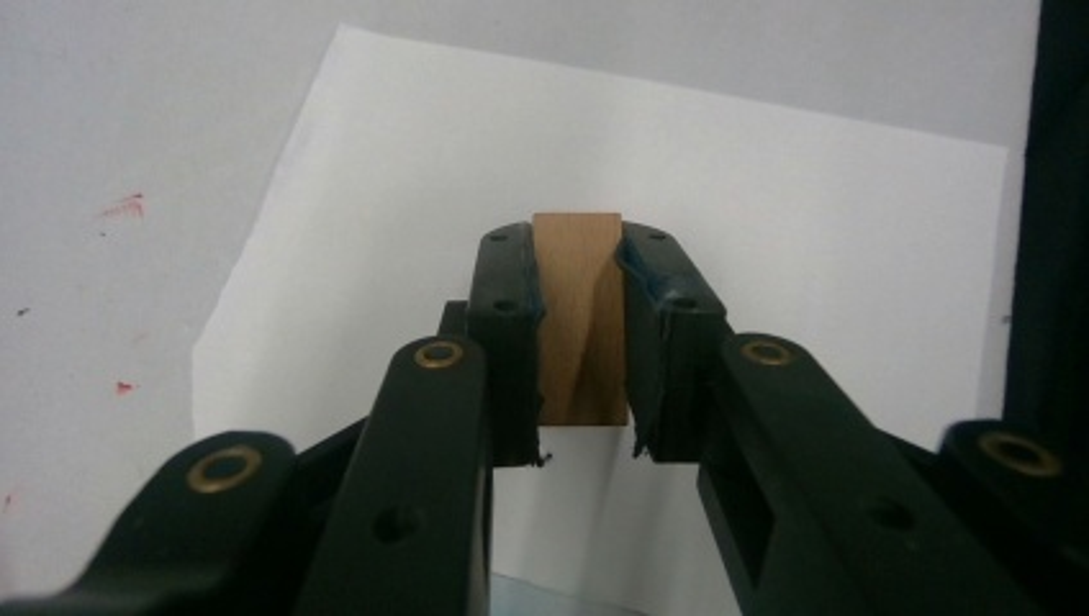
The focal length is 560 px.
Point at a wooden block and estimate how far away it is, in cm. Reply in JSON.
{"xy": [581, 314], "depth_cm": 10.1}
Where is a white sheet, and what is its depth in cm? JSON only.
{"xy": [823, 242], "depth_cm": 11.7}
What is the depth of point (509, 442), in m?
0.084
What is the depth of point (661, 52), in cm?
12.7
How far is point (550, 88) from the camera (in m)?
0.128
